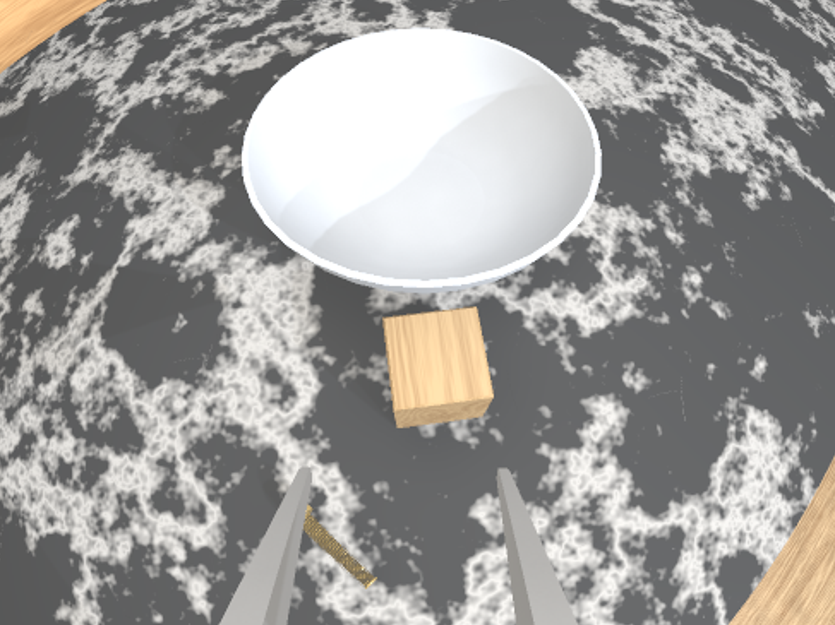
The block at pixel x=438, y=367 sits 69 mm from the gripper's fingertips.
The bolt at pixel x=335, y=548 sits 90 mm from the gripper's fingertips.
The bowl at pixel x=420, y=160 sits 202 mm from the gripper's fingertips.
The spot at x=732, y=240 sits 260 mm from the gripper's fingertips.
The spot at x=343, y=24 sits 359 mm from the gripper's fingertips.
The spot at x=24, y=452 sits 237 mm from the gripper's fingertips.
